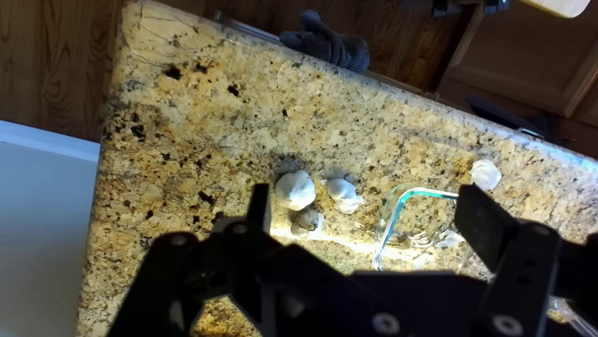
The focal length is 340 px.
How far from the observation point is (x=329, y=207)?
1.871ft

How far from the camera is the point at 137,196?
1.668 feet

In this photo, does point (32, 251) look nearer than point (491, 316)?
No

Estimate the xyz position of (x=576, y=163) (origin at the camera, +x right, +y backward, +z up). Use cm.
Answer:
(49.4, -61.5, 1.1)

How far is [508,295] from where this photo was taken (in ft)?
0.26

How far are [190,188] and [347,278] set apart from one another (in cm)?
46.6

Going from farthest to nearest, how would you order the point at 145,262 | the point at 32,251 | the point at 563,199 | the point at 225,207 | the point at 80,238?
1. the point at 80,238
2. the point at 32,251
3. the point at 563,199
4. the point at 225,207
5. the point at 145,262

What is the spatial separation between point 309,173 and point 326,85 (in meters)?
0.14

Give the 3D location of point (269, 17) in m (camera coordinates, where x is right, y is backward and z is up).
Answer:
(-0.122, -1.316, 0.584)

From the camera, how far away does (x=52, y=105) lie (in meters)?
1.31

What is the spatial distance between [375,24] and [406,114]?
104.3 cm

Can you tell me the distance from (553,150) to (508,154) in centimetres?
8.9

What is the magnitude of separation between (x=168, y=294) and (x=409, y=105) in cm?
49.1

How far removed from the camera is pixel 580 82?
3.664ft

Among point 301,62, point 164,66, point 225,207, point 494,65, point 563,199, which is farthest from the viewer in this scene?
point 494,65

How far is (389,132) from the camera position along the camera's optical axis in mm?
530

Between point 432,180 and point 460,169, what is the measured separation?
1.99 inches

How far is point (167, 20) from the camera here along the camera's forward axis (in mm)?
411

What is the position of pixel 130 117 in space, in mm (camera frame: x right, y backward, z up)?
(-227, -457, 70)

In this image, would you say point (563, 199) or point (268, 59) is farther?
point (563, 199)

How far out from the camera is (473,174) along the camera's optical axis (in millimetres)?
586

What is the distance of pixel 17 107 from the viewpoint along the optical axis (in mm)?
1299

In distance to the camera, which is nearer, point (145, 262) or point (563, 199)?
point (145, 262)
